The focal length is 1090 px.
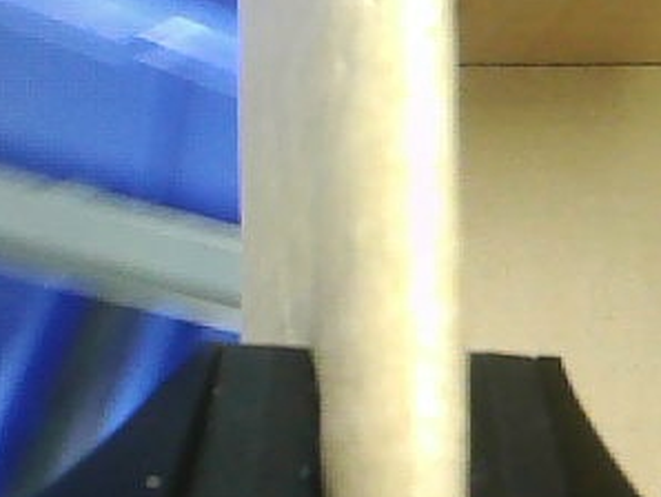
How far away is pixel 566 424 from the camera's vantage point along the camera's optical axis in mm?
98

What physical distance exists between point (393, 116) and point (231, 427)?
0.100ft

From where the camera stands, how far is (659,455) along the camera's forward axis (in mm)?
310

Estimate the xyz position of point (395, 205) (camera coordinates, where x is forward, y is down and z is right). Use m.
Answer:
(0.093, -0.004, 0.006)

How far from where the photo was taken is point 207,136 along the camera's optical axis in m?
0.502

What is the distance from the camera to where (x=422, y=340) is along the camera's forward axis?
91mm

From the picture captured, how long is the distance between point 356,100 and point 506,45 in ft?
0.746

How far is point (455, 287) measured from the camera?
0.093m

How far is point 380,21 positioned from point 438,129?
0.47 inches

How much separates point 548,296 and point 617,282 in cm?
2.4

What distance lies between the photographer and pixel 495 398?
100 millimetres

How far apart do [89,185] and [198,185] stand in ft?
0.203

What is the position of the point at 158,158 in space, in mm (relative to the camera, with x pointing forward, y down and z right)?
(537, -44, -84)

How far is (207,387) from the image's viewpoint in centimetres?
10.4

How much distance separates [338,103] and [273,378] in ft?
0.087

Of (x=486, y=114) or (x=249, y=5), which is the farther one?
(x=486, y=114)

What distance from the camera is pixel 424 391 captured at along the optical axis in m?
0.090

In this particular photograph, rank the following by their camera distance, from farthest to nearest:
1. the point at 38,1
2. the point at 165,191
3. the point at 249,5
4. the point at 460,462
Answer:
the point at 165,191
the point at 38,1
the point at 249,5
the point at 460,462

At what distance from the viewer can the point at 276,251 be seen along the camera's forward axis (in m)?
0.134

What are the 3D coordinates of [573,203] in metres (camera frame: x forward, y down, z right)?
(0.322, -0.014, 0.072)

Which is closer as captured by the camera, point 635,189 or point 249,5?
point 249,5

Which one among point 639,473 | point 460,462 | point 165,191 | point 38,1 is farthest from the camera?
point 165,191
